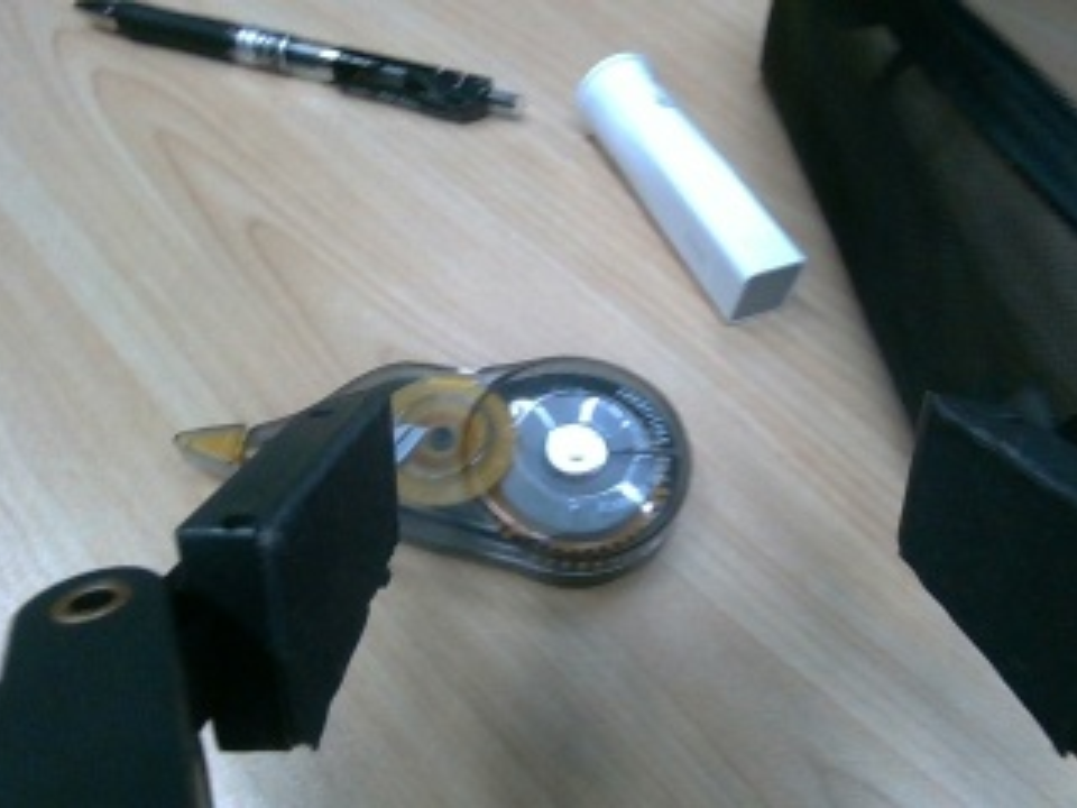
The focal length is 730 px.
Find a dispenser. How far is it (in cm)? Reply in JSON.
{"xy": [540, 462], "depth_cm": 14.3}
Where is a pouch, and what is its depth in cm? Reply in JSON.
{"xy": [1028, 237], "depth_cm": 13.4}
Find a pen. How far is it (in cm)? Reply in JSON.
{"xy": [304, 58], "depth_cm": 23.2}
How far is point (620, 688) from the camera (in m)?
0.136
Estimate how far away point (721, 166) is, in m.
0.199
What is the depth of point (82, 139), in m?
0.209
